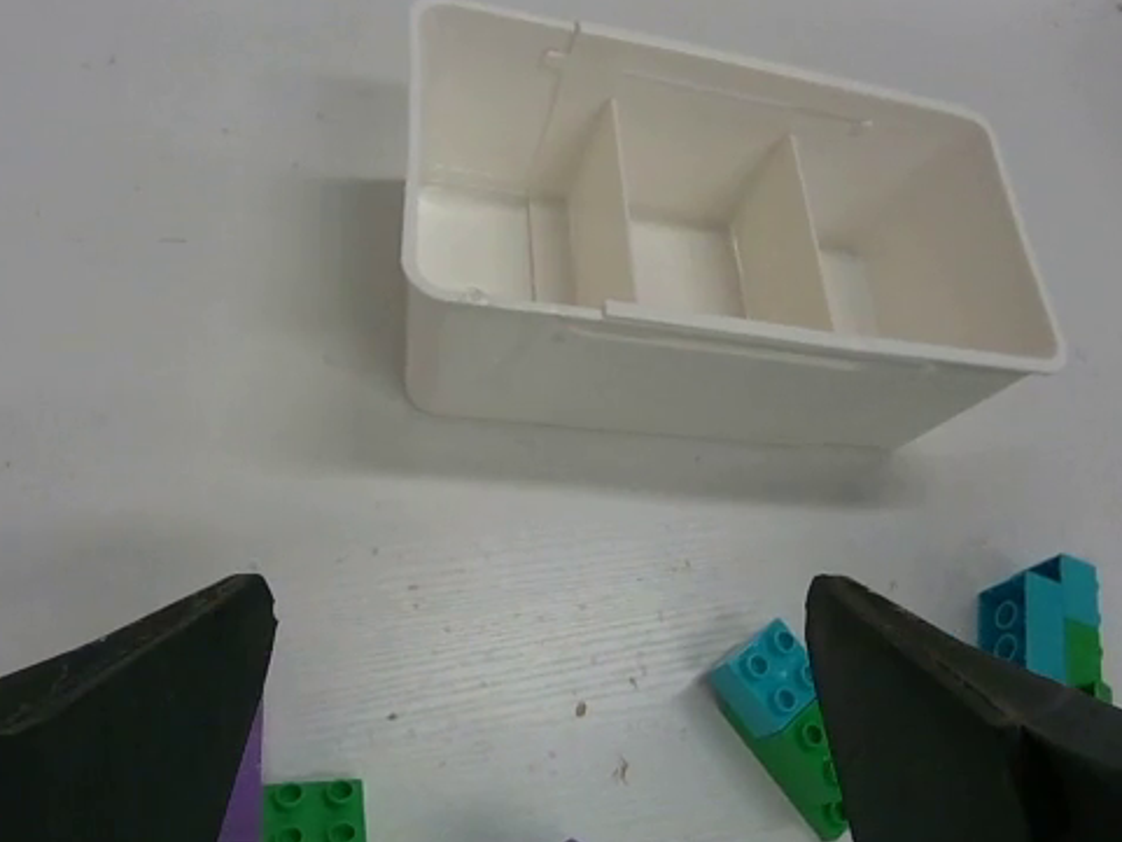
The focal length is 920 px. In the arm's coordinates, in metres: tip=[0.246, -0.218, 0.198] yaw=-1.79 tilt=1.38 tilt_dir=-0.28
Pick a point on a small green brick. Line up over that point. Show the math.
Small green brick: at (313, 819)
Going straight down, the gripper lands at: (405, 789)
Error right in the picture: about -0.030 m
Error up in the picture: about -0.013 m
Picture right, in the arm's axes = (cos(yaw), sin(yaw)) = (cos(-1.79), sin(-1.79)) = (-0.217, -0.976)
Picture up, in the arm's axes = (-sin(yaw), cos(yaw)) = (0.976, -0.217)
Move = error right * picture right + error up * picture up = -0.030 * (-0.217, -0.976) + (-0.013) * (0.976, -0.217) = (-0.006, 0.032) m
Goal = tip + move = (0.246, -0.218) + (-0.006, 0.032) = (0.240, -0.186) m
Length of the move = sqrt((-0.006)^2 + 0.032^2) = 0.033 m
Lined up to begin with (within 0.02 m)? 0.033 >= 0.02, so no
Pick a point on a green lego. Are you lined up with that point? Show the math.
Green lego: at (1081, 640)
Going straight down, the gripper lands at: (405, 789)
Error right in the picture: about 0.281 m
Error up in the picture: about 0.070 m
Picture right, in the arm's axes = (cos(yaw), sin(yaw)) = (cos(-1.79), sin(-1.79)) = (-0.217, -0.976)
Picture up, in the arm's axes = (-sin(yaw), cos(yaw)) = (0.976, -0.217)
Move = error right * picture right + error up * picture up = 0.281 * (-0.217, -0.976) + 0.070 * (0.976, -0.217) = (0.007, -0.289) m
Goal = tip + move = (0.246, -0.218) + (0.007, -0.289) = (0.253, -0.507) m
Length of the move = sqrt(0.007^2 + (-0.289)^2) = 0.289 m
Lined up (within 0.02 m)? 0.289 >= 0.02, so no
